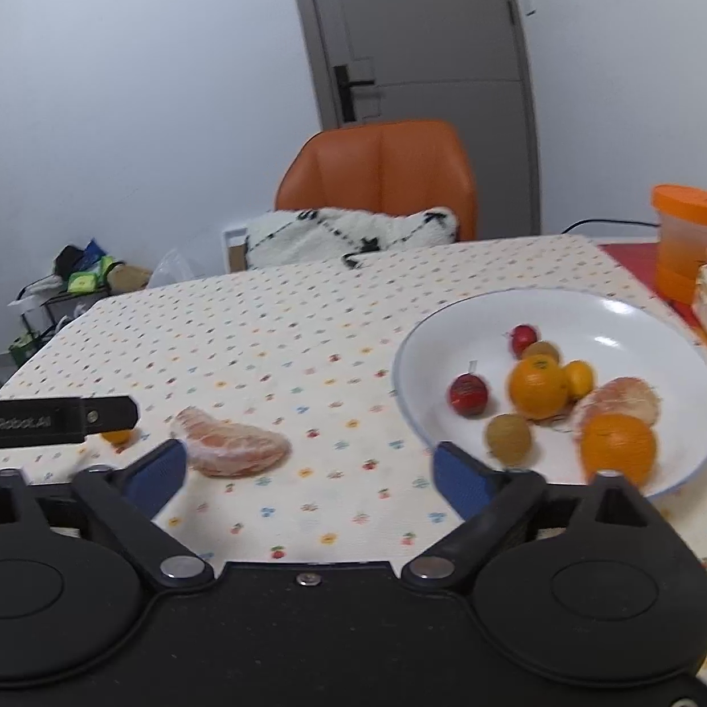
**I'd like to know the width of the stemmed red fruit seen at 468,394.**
24mm

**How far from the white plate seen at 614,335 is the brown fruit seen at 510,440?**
141mm

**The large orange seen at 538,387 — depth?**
210mm

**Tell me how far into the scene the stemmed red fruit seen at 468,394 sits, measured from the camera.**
231mm

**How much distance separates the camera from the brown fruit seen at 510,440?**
192mm

